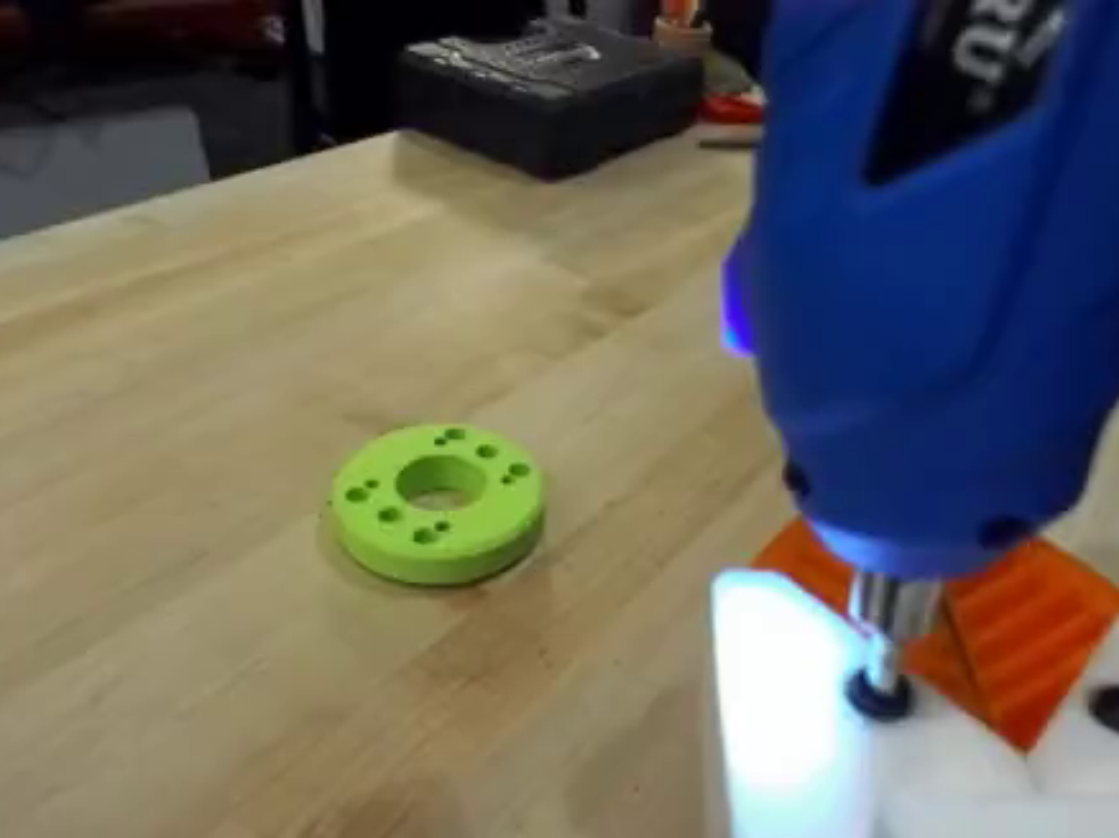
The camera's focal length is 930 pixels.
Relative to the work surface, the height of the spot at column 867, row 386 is 23 centimetres.
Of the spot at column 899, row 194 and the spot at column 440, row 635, the spot at column 440, row 635 is lower.
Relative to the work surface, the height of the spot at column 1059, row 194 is 26 centimetres.
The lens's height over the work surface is 28 centimetres.
